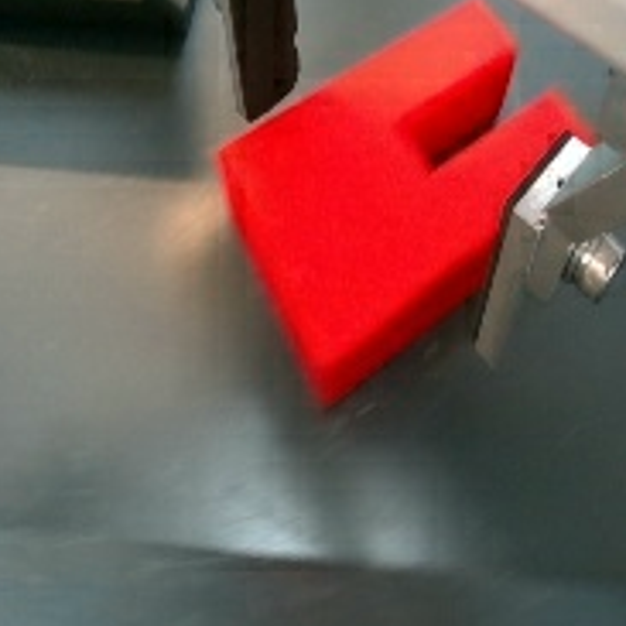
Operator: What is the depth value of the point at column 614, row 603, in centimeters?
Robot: 12.4 cm
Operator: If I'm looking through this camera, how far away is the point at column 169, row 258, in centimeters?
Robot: 17.6 cm
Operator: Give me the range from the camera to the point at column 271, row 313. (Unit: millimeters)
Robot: 168 mm
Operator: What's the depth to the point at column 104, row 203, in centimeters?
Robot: 18.4 cm
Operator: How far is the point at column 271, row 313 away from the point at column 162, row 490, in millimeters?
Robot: 50 mm
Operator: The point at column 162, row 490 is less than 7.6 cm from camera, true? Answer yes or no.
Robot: no
